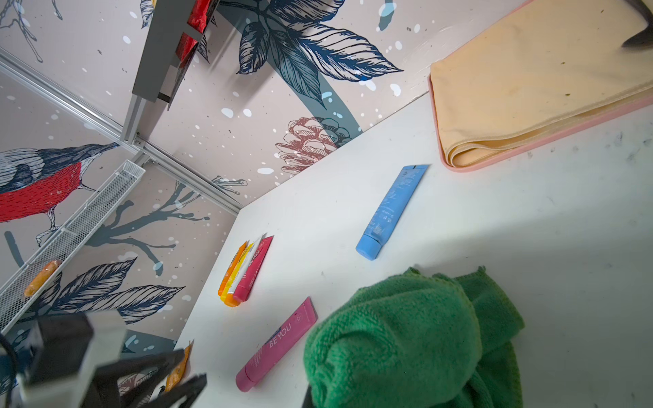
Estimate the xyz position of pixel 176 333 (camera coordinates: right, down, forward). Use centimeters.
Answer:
(-47.4, 38.2, 71.4)

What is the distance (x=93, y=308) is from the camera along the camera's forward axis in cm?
60.9

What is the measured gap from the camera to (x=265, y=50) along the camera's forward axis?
0.500 meters

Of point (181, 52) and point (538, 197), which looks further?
point (181, 52)

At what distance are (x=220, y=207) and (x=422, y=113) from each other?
0.803 m

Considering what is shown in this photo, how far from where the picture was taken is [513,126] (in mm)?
257

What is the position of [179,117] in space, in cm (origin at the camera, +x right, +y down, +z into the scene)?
(-44.4, -23.6, 68.4)

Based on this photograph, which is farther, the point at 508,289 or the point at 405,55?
the point at 405,55

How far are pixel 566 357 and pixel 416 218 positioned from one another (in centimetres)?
17.0

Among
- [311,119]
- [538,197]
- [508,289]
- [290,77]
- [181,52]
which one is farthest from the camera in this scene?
[311,119]

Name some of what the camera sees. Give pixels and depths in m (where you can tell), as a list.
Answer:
- crumpled green microfibre cloth [405,335]
- blue plastic tube [388,211]: 0.308 m

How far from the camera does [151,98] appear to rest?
43.2cm

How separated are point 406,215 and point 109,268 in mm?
819

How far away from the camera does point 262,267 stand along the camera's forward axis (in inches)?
20.66

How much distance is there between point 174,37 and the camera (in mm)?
337

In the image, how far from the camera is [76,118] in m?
0.683

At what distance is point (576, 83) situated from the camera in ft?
0.775

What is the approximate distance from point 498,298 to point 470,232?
2.82 inches
